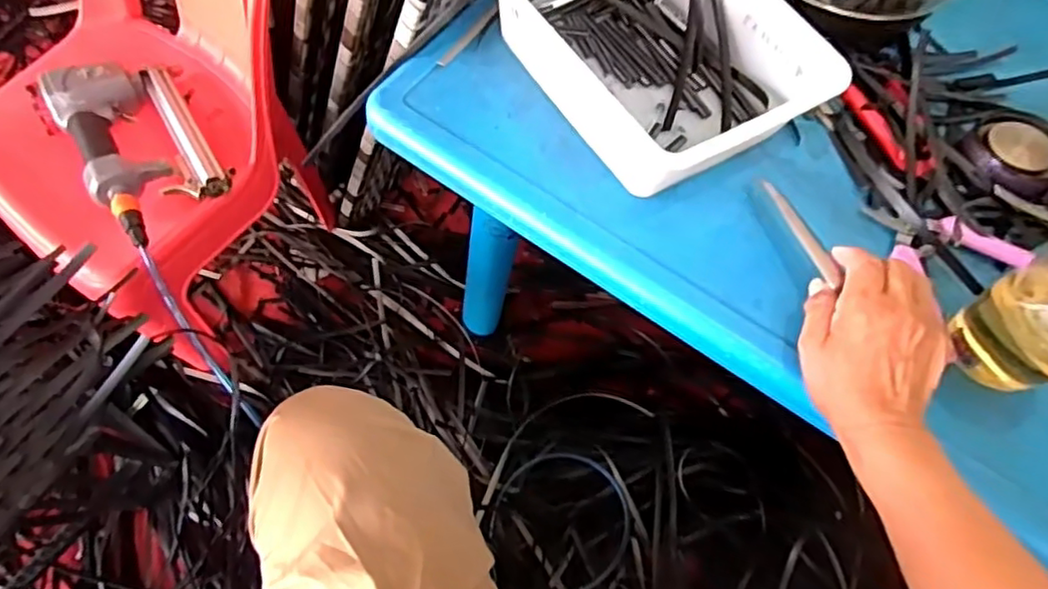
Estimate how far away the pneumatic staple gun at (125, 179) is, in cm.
72.4
